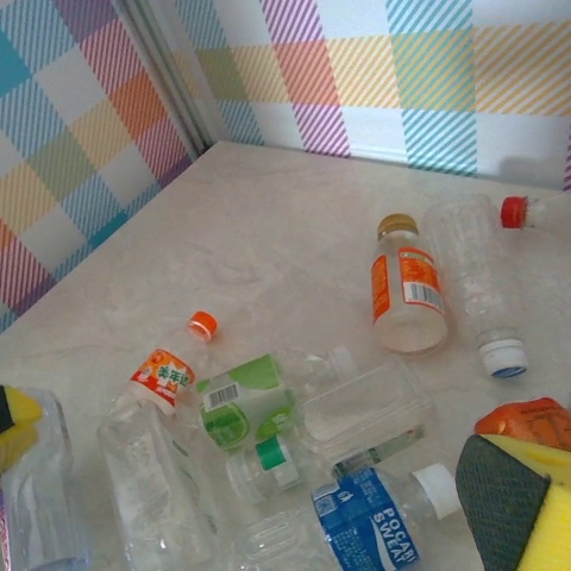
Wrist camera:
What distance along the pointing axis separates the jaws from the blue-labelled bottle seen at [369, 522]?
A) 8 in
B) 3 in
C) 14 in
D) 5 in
D
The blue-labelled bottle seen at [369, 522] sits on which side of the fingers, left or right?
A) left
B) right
B
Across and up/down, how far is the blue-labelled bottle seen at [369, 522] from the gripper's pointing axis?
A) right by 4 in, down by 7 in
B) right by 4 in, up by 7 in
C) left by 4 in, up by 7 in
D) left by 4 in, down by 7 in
A
